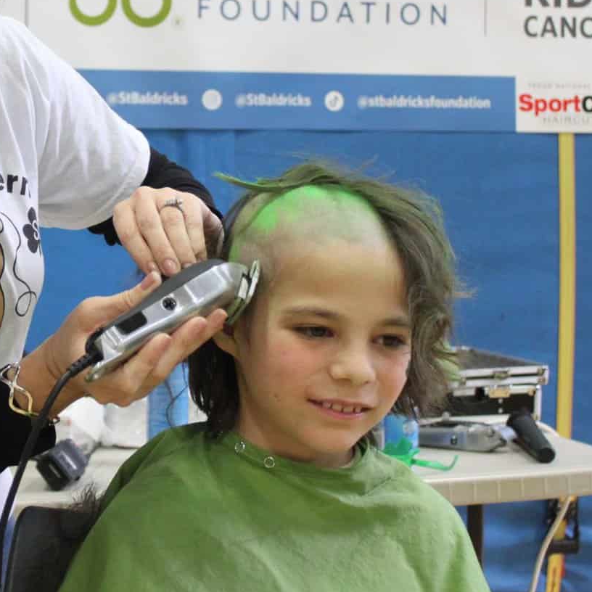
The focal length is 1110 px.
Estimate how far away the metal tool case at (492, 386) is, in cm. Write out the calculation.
Endpoints: (455, 381), (548, 381)
True span ≈ 18.2 cm
Span in pixels = 548 - 455 = 93 px
Distance from the camera = focal length * true span / span in pixels = 1110 * 18.2 / 93 = 217.2 cm
